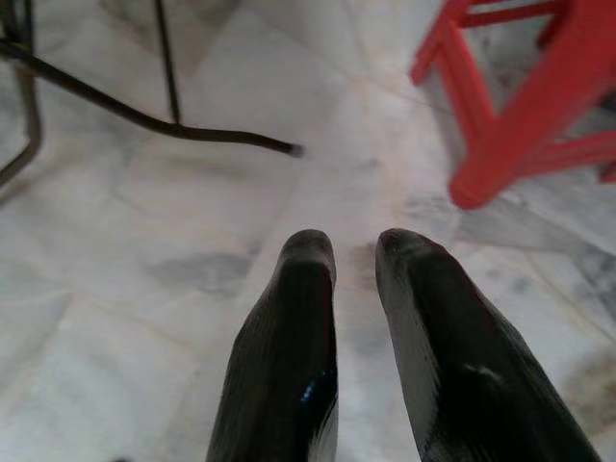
Q1. I'm checking: the point at (240, 23) further than 200 centimeters from the camera?
[A] No
[B] Yes
A1. A

Q2. I want to know how far the point at (256, 35) is from the camera.
[A] 23.8 centimeters
[B] 57.9 centimeters
[C] 37.2 centimeters
[D] 90.2 centimeters
A2. D

Q3. Find the distance between the point at (291, 36) and the camera.
[A] 173.4 centimeters
[B] 90.0 centimeters
[C] 334.0 centimeters
A3. B

Q4. Let me know whether the point at (218, 264) is farther from the camera than 40 centimeters.
[A] No
[B] Yes
A4. B

